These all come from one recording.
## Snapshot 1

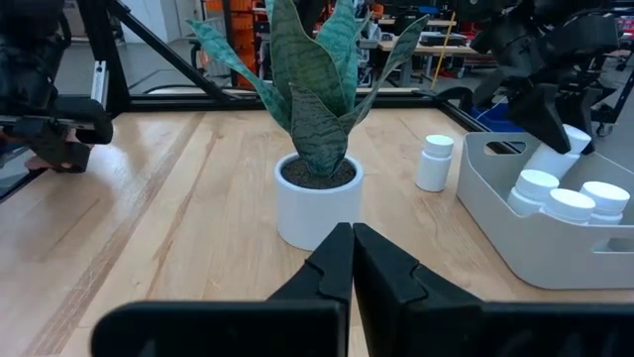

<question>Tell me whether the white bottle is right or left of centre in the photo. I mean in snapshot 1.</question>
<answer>Right</answer>
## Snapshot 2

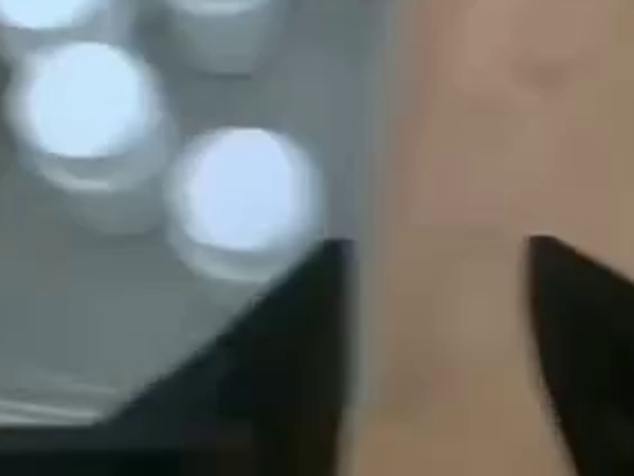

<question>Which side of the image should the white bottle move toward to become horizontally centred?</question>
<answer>Right</answer>
